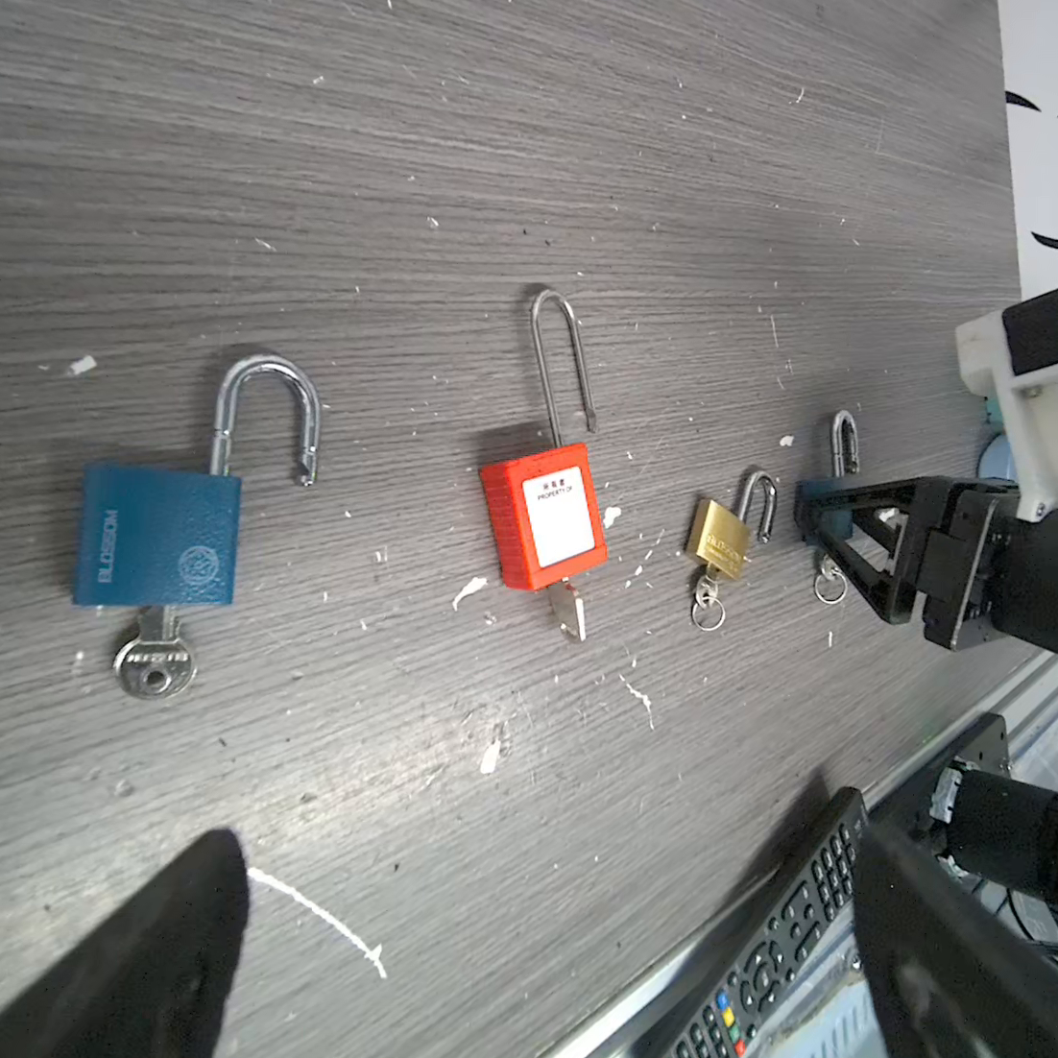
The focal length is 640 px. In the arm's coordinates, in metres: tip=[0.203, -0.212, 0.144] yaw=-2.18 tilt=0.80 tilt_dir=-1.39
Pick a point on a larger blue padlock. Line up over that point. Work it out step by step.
Larger blue padlock: at (155, 540)
Spot straight below the gripper: (284, 704)
Offset right in the picture ≈ -0.038 m
Offset up in the picture ≈ 0.048 m
Picture right, in the arm's axes = (cos(yaw), sin(yaw)) = (cos(-2.18), sin(-2.18)) = (-0.572, -0.820)
Picture up, in the arm's axes = (-sin(yaw), cos(yaw)) = (0.820, -0.572)
Move = offset right * picture right + offset up * picture up = -0.038 * (-0.572, -0.820) + 0.048 * (0.820, -0.572) = (0.061, 0.004) m
New position = tip + move = (0.203, -0.212) + (0.061, 0.004) = (0.264, -0.208) m
Length of the move = sqrt(0.061^2 + 0.004^2) = 0.061 m
Already lined up (within 0.02 m)? 0.061 >= 0.02, so no
